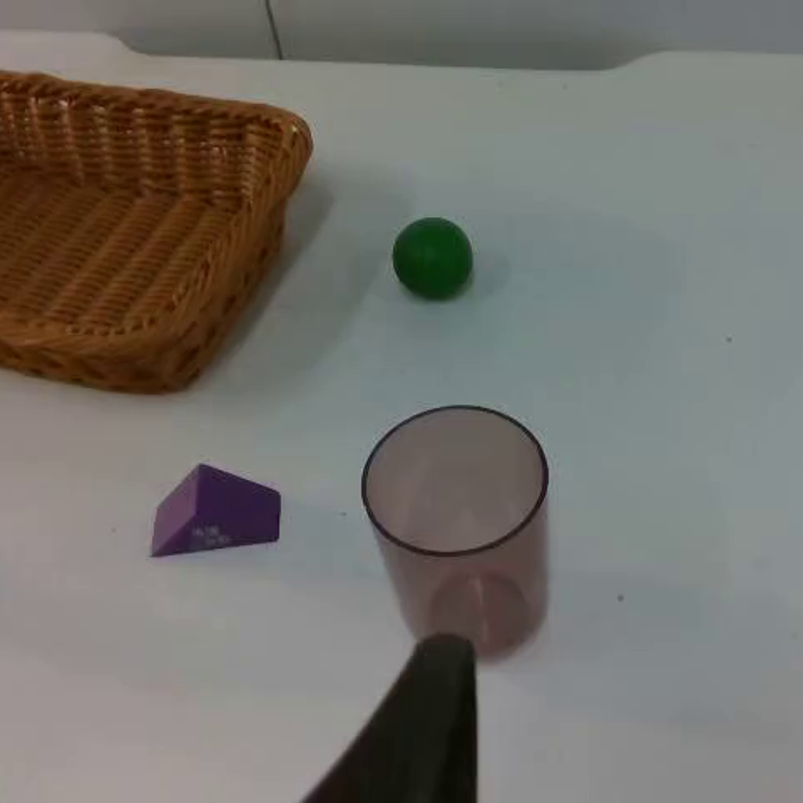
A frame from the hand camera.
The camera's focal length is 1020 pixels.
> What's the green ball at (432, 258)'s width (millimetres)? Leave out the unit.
44
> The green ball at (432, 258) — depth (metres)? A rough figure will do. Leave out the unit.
0.55
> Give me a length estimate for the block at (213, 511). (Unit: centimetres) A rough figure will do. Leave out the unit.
6
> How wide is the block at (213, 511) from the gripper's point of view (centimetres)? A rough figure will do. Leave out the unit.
4
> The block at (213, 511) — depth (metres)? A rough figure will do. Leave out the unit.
0.45
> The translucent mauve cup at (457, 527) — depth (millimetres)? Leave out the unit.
436
